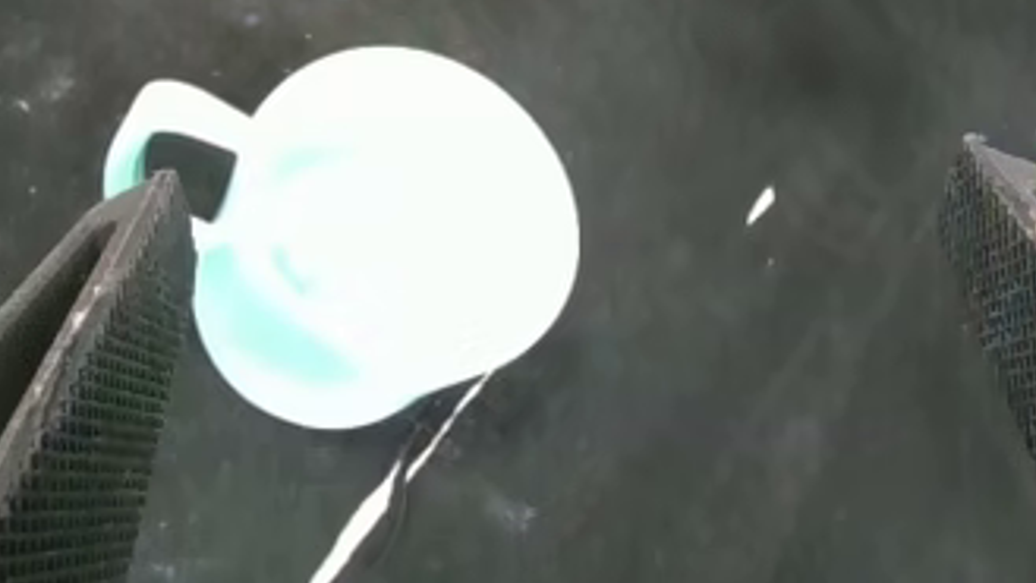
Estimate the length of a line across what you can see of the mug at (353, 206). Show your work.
Real size: about 7.4 cm
Endpoints: (278, 88), (462, 378)
Size in pixels = sqrt((462 - 278)^2 + (378 - 88)^2) = 343 px
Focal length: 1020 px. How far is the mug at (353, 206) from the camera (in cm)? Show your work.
Depth = focal length * real size / size in pixels = 1020 * 7.4 / 343 = 22.0 cm
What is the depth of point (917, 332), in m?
0.41
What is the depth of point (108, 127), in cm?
30.0
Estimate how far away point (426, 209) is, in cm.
22.6
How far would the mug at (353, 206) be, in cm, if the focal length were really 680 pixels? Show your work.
Depth = focal length * real size / size in pixels = 680 * 7.4 / 343 = 14.7 cm
